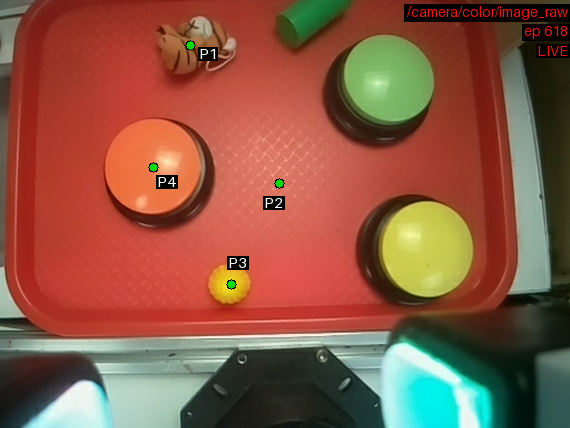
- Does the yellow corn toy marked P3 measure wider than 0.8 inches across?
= yes
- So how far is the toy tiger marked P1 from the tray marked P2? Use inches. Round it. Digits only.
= 5
